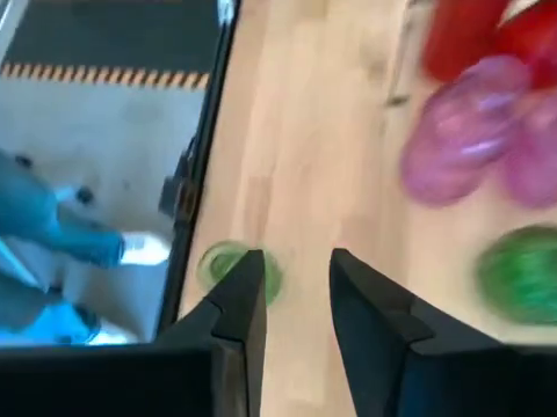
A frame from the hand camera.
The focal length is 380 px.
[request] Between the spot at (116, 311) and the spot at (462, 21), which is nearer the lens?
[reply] the spot at (462, 21)
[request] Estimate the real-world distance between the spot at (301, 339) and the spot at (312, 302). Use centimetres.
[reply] 5 centimetres
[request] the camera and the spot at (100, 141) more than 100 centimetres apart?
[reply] yes
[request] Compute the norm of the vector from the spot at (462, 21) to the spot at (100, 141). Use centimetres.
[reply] 152 centimetres
